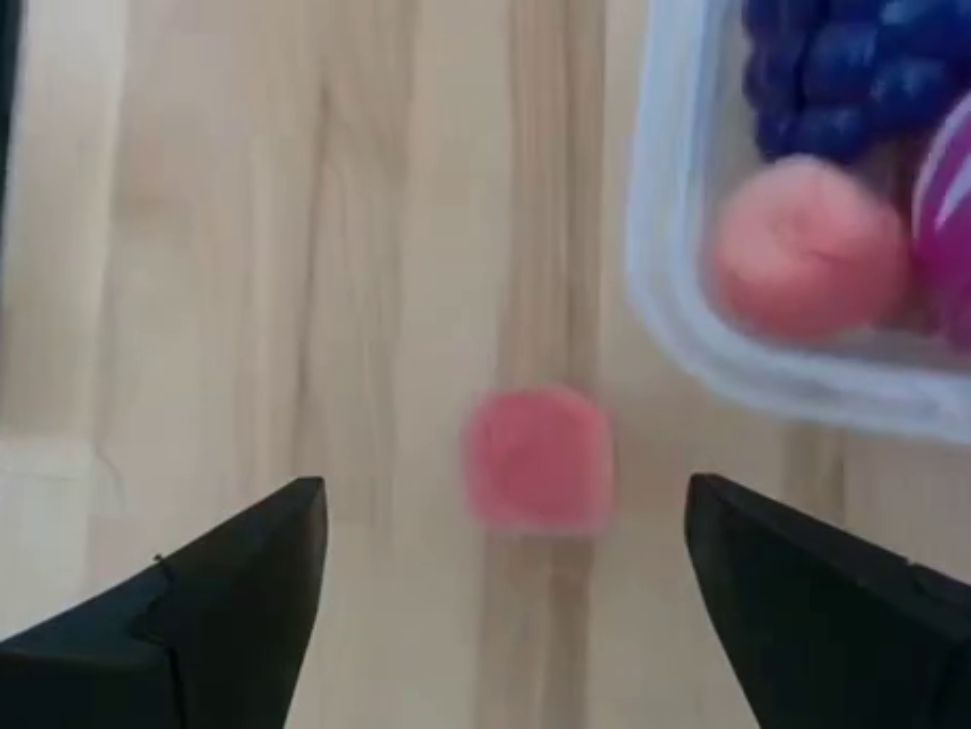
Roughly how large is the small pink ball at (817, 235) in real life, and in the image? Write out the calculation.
True span ≈ 2.8 cm
Opposite edges: (788, 338), (836, 169)
Span in pixels = sqrt((836 - 788)^2 + (338 - 169)^2) = 176 px
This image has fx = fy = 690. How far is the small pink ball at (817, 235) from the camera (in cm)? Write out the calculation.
Distance from the camera = focal length * true span / span in pixels = 690 * 2.8 / 176 = 11.0 cm
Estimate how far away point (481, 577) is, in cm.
15.4
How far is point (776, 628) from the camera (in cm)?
8.1
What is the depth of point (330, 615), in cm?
16.6
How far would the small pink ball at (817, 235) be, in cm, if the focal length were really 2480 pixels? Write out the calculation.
Distance from the camera = focal length * true span / span in pixels = 2480 * 2.8 / 176 = 39.5 cm
